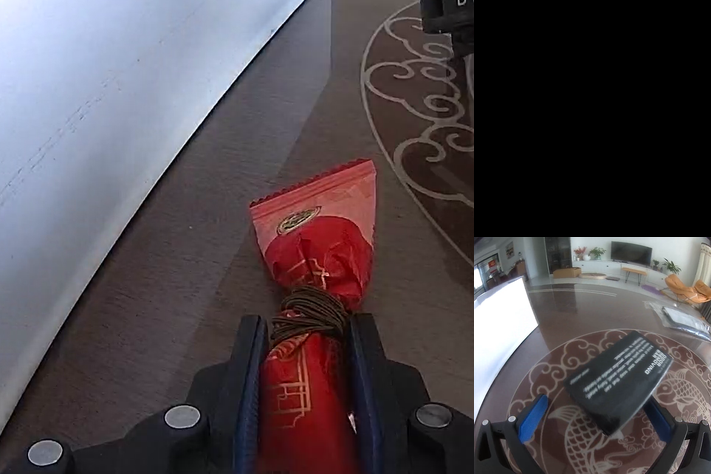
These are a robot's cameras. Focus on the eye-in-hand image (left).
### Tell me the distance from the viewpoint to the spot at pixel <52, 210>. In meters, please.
0.128 meters

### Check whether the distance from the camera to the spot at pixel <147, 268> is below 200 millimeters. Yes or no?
yes

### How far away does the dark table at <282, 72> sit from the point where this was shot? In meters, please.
0.219 meters

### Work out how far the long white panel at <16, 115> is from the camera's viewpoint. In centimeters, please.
10.4 centimeters

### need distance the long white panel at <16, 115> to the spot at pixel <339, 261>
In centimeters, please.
9.4 centimeters

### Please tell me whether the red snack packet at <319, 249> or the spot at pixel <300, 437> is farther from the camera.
the red snack packet at <319, 249>

